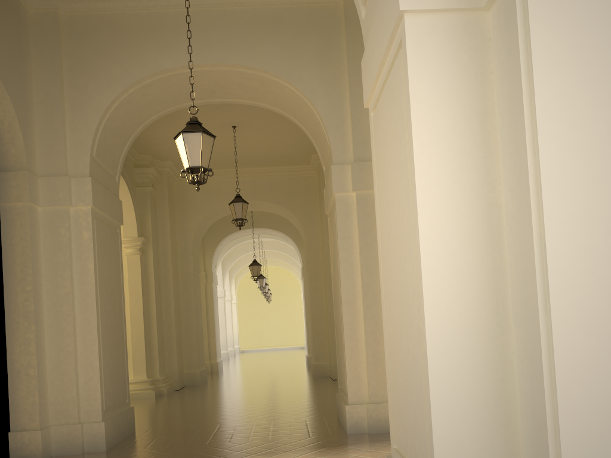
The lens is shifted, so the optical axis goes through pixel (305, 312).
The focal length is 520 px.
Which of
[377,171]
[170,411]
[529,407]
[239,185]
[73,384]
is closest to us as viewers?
[529,407]

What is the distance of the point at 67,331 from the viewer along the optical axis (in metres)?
7.50

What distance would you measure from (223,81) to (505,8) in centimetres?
612

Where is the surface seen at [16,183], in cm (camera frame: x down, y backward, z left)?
(-178, -719, 398)

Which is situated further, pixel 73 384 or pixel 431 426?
pixel 73 384

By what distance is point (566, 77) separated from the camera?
294 centimetres

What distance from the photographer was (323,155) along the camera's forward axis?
28.9 feet

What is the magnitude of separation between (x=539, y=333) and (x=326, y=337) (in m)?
13.4

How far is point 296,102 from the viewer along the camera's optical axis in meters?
8.35

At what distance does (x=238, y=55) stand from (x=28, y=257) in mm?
4241

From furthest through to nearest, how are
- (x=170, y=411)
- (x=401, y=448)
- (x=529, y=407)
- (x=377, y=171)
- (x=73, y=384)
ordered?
(x=170, y=411) → (x=73, y=384) → (x=377, y=171) → (x=401, y=448) → (x=529, y=407)

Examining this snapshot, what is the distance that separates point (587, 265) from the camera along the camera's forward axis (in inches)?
115

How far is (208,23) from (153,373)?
9.22 m

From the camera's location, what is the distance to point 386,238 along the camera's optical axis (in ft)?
14.0

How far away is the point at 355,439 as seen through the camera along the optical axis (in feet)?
24.0

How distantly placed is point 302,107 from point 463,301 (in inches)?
240

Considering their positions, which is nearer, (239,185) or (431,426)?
(431,426)

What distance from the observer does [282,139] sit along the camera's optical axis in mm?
13818

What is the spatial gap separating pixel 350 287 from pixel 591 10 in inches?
201

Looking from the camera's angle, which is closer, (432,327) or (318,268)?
(432,327)

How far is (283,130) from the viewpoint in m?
13.2

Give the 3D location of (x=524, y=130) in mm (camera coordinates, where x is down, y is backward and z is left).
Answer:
(-1036, -2972, -1247)

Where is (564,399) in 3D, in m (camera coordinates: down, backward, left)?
(0.48, -2.89, -1.43)
